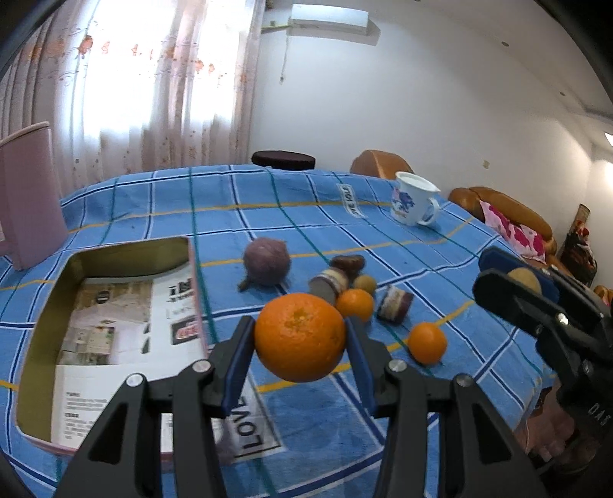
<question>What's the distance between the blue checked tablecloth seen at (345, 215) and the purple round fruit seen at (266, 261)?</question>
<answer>0.273 meters</answer>
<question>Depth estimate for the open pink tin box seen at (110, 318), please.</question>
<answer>0.164 meters</answer>
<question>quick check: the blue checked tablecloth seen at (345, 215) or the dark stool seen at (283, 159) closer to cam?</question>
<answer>The blue checked tablecloth</answer>
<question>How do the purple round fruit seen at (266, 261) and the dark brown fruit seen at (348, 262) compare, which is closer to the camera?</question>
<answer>The purple round fruit</answer>
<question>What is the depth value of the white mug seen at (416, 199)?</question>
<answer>0.426 meters</answer>
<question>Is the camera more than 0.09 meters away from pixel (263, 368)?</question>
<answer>Yes</answer>
